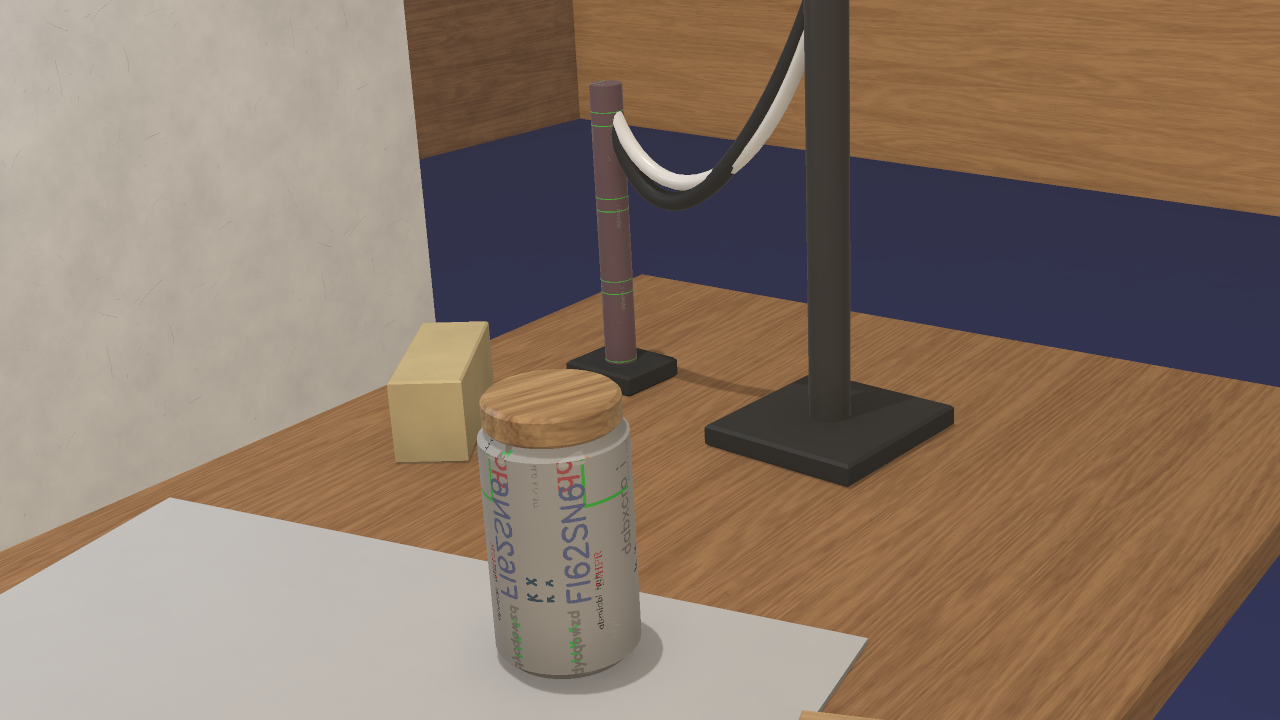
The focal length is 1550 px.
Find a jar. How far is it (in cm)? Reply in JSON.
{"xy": [559, 522], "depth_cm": 69.9}
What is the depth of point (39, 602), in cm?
83.2
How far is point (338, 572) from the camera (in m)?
0.85
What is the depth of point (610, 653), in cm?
73.0
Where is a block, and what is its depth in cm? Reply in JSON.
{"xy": [440, 392], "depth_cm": 96.9}
